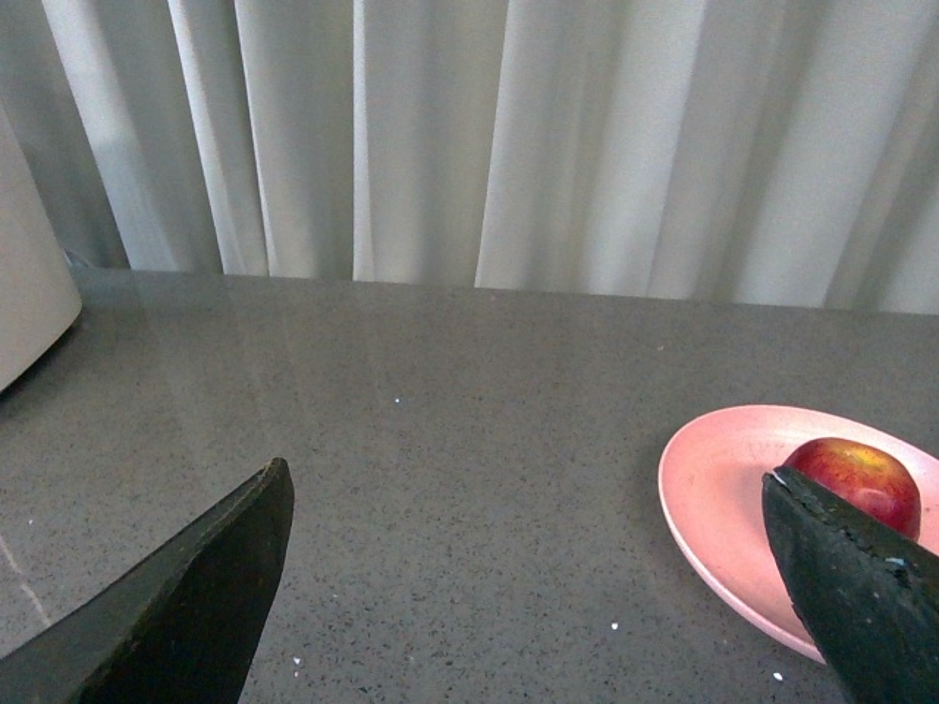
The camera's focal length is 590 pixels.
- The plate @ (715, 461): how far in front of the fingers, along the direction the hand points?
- 27.7 centimetres
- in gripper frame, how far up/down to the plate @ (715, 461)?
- down 22.7 centimetres
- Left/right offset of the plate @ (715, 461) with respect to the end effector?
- right 18.4 centimetres
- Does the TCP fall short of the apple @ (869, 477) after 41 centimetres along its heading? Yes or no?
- no
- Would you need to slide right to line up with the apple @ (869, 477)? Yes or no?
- yes
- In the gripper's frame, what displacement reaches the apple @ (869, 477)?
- right 23.2 centimetres / down 16.5 centimetres / forward 18.8 centimetres
